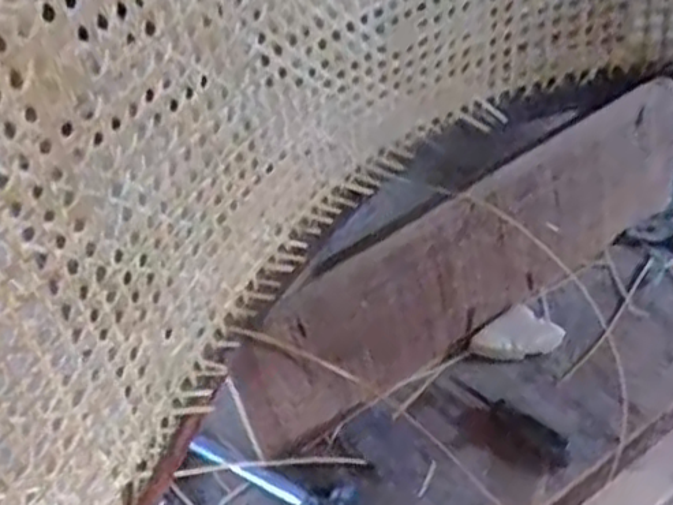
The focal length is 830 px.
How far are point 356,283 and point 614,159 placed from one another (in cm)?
29.1

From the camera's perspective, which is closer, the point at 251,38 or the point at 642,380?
the point at 251,38

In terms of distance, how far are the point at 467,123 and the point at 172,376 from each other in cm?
41.8

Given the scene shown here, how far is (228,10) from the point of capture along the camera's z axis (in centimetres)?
52.5

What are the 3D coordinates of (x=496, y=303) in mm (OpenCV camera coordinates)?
(150, 48, 777)

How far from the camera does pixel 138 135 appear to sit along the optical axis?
47.0 cm

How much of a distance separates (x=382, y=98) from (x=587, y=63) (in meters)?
0.24

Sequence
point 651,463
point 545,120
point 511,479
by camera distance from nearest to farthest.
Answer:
point 511,479 < point 545,120 < point 651,463

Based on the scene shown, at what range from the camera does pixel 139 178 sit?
0.48 metres

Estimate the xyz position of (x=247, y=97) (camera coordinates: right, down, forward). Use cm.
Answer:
(-6.0, -10.6, 56.6)

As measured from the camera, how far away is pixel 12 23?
37.8 cm

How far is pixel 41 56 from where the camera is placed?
1.303ft

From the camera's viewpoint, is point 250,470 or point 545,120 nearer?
point 250,470

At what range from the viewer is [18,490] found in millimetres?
412

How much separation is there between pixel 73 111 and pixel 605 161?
53.2 cm

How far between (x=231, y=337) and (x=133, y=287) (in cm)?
14.4

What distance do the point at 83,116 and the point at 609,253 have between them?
58.3cm

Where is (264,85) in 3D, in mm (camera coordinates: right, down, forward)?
(-50, -117, 579)

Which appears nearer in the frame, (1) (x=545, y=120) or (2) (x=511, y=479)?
(2) (x=511, y=479)

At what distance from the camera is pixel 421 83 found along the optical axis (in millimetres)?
752

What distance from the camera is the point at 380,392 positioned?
2.460ft

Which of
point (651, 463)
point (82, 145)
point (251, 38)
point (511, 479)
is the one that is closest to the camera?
point (82, 145)

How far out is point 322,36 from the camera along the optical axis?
0.62 m
